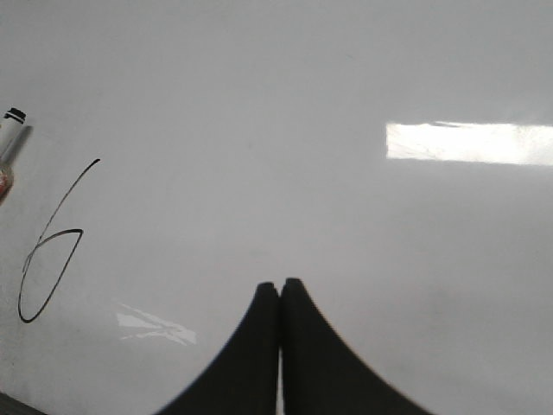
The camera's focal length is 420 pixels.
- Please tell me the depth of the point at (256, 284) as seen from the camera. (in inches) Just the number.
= 10.4
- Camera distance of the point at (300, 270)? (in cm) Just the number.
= 25.5
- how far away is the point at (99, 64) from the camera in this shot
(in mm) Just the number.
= 412
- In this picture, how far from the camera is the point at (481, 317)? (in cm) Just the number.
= 20.9
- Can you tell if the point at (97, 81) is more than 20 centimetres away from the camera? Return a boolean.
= True
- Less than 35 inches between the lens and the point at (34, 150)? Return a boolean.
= True
